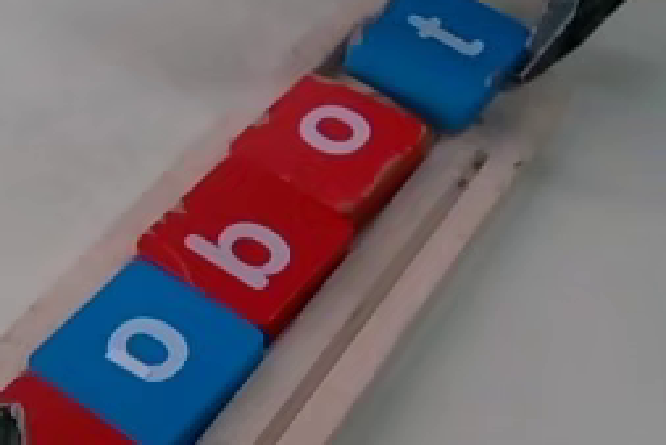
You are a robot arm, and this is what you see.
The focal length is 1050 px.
From the camera's angle, does the red block located at column 333, row 138 head right if it's pushed away from the blue block located at column 151, row 354? Format: JSON
Answer:
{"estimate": "yes"}
A horizontal scan of the image sees the blue block located at column 151, row 354 before the red block located at column 333, row 138. At which edge, right or left, does the scan finish? Format: JSON
Answer:
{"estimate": "right"}
